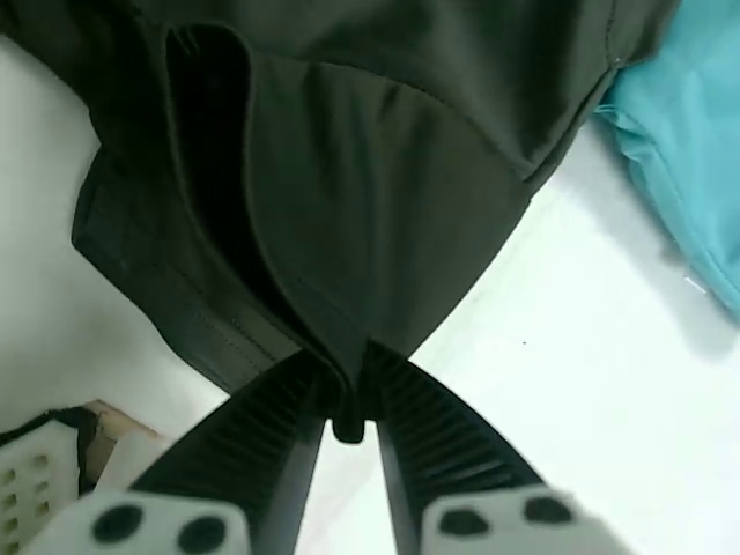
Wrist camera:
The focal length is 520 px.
From where the camera sits, does the dark green shirt seen at column 347, row 197 lie nearer than the spot at pixel column 532, row 433? True or false?

True

From where the camera sits, does the teal shirt seen at column 689, row 152 lie nearer than the spot at pixel column 241, row 494? True or false?

False

From where the camera sits, does the spot at pixel column 606, row 464 lie nearer than the spot at pixel column 290, row 42? True or false?

False

From where the camera sits, does the spot at pixel column 296, row 419 lie nearer than the spot at pixel column 65, row 411? True or false?

True

